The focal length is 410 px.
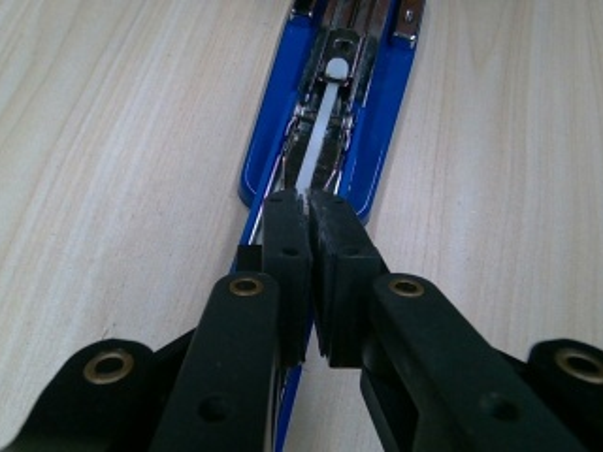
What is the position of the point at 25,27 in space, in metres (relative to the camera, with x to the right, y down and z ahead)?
(-0.127, -0.092, 0.179)

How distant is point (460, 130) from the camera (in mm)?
173

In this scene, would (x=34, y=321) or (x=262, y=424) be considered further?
(x=34, y=321)

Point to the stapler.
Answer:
[366, 123]

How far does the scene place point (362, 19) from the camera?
0.528 ft

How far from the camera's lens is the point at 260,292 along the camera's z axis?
0.071 meters

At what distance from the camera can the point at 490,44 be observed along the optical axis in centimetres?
19.4

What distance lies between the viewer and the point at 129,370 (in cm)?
5.8

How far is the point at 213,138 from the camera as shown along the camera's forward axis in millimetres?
163

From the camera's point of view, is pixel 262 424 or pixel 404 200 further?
pixel 404 200

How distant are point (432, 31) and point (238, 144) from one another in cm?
10.9

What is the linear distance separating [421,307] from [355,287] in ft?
0.048

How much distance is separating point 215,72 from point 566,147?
0.493 feet

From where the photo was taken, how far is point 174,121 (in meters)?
0.165

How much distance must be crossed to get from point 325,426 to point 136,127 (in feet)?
0.432

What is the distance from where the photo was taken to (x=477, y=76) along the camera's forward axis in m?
0.186

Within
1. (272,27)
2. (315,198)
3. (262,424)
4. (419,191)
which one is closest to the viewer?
(262,424)

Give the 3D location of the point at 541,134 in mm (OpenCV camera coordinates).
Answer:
(100, -38, 176)
